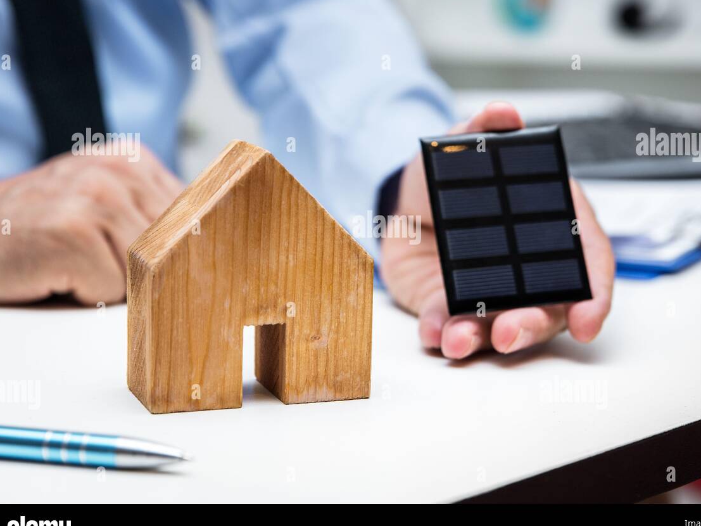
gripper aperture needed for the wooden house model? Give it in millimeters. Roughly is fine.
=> 99
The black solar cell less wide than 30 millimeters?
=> No
